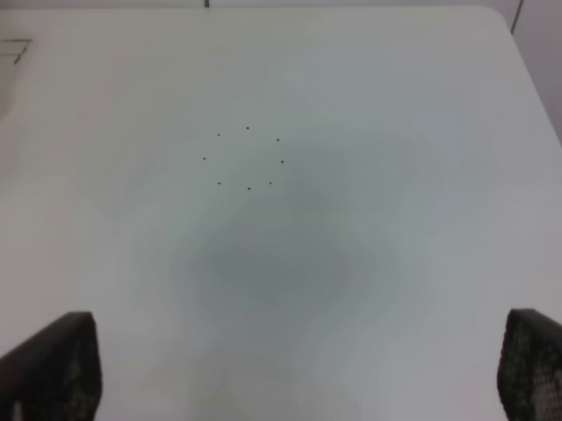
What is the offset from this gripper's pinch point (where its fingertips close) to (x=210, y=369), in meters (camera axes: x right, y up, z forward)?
(-0.054, -0.082, 0.264)

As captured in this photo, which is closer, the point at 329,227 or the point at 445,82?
the point at 329,227

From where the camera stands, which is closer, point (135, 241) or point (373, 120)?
point (135, 241)

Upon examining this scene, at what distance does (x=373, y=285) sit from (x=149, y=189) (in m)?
0.226

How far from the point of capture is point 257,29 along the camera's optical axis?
667 millimetres

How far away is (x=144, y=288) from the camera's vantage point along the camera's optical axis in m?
0.430

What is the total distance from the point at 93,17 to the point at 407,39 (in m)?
0.403

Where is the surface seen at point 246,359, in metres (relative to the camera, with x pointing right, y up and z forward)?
(-0.024, -0.106, 0.387)

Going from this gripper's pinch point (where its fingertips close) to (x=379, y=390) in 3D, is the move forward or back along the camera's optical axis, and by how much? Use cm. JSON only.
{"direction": "forward", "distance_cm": 24.9}

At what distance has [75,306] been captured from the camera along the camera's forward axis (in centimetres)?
42.1

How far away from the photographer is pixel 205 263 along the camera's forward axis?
443 mm

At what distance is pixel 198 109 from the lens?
1.876 ft

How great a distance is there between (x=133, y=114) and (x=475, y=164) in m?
0.354

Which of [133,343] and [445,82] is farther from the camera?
[445,82]

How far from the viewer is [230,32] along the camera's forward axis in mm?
664

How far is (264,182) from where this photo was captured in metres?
0.499

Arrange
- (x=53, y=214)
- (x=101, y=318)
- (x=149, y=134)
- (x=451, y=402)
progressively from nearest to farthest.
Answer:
(x=451, y=402) → (x=101, y=318) → (x=53, y=214) → (x=149, y=134)

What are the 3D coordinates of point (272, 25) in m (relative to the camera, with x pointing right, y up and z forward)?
(-0.008, 0.237, 0.670)

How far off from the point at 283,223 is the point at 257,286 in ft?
0.223

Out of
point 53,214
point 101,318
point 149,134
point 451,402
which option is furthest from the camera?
point 149,134

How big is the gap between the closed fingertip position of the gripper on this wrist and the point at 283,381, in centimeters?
27.1

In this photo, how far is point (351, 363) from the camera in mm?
382

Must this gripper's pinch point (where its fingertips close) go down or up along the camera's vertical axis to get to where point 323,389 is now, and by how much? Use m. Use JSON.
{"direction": "down", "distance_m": 0.092}

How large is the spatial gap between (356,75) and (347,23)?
10.8 centimetres

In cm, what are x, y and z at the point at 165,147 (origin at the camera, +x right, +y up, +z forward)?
(-11.5, 6.7, 53.6)

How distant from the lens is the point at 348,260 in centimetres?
43.9
